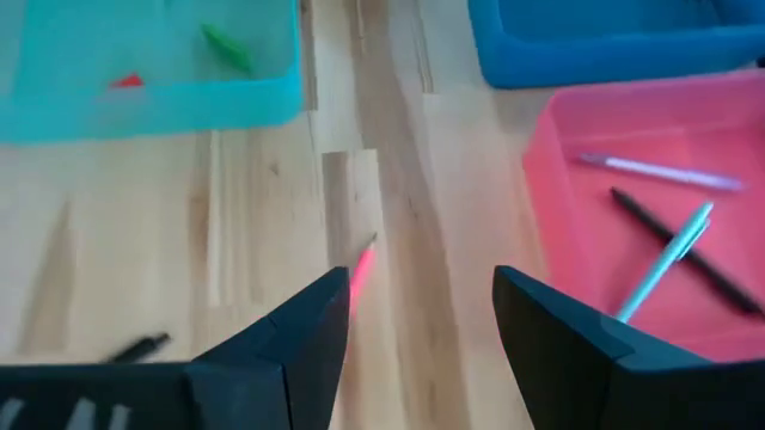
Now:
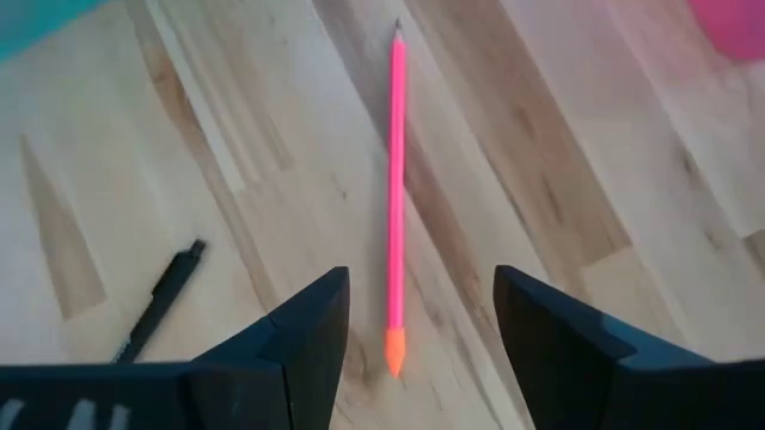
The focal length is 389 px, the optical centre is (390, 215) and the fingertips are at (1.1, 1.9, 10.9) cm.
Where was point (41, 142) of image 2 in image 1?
[79, 208]
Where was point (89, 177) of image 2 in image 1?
[103, 249]
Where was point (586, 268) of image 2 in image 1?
out of view
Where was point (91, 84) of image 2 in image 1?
[142, 182]
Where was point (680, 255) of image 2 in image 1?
out of view
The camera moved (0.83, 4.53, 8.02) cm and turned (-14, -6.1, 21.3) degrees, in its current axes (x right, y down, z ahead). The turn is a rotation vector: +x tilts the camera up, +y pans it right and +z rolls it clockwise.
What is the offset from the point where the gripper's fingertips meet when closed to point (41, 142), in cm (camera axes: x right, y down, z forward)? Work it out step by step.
Same point in image 1: (79, 208)
Lens distortion: small
Corrected for the turn = (79, 208) rotated by (14, 6.1, -21.3) degrees = (142, 217)
Parallax in x = 142 − 41 = 101 px
Pixels from centre = 142 − 390 = -248 px
Depth = (focal length × move right − pixels from centre × move ahead) / parallax = (389 × 0.83 − (-248) × 8.02) / 101 = (322.87 − (-1988.96)) / 101 = 2311.83 / 101 = 22.9 cm
Right of the camera ≈ -20.8 cm
Down from the camera ≈ -4.4 cm
From the fingertips = (right, down, depth) − fingertips = (-20.8, -4.4, 22.9) − (1.1, 1.9, 10.9) = (-21.9, -6.3, 12.0) cm
Would closing now pinch that exact spot? no
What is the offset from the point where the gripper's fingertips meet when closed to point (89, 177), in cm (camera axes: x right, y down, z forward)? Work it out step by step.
Same point in image 1: (103, 249)
Lens distortion: small
Corrected for the turn = (103, 249) rotated by (14, 6.1, -21.3) degrees = (179, 243)
Parallax in x = 179 − 89 = 90 px
Pixels from centre = 179 − 390 = -211 px
Depth = (focal length × move right − pixels from centre × move ahead) / parallax = (389 × 0.83 − (-211) × 8.02) / 90 = (322.87 − (-1692.22)) / 90 = 2015.09 / 90 = 22.4 cm
Right of the camera ≈ -17.6 cm
Down from the camera ≈ -2.2 cm
From the fingertips = (right, down, depth) − fingertips = (-17.6, -2.2, 22.4) − (1.1, 1.9, 10.9) = (-18.7, -4.1, 11.5) cm
Would closing now pinch that exact spot? no
